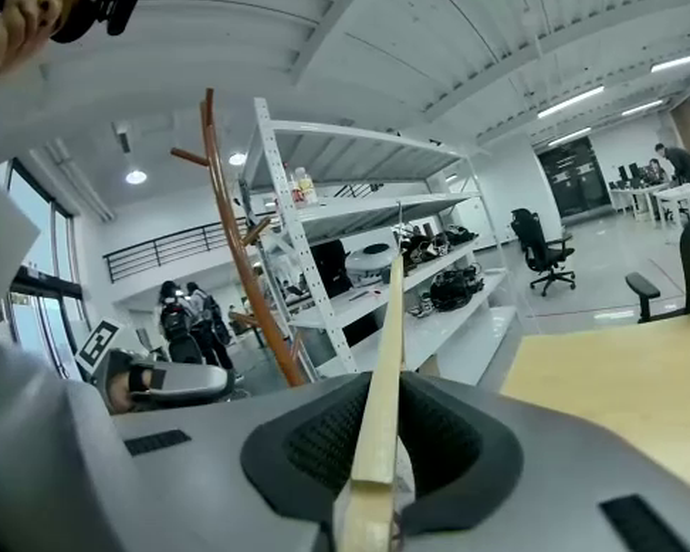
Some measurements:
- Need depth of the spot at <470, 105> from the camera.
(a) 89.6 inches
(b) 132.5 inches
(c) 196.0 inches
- (a) 89.6 inches
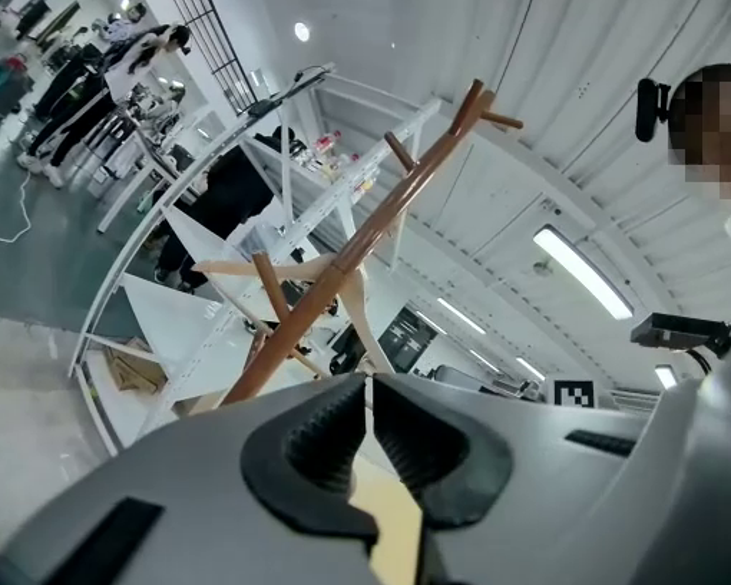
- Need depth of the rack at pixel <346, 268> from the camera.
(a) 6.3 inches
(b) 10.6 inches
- (b) 10.6 inches
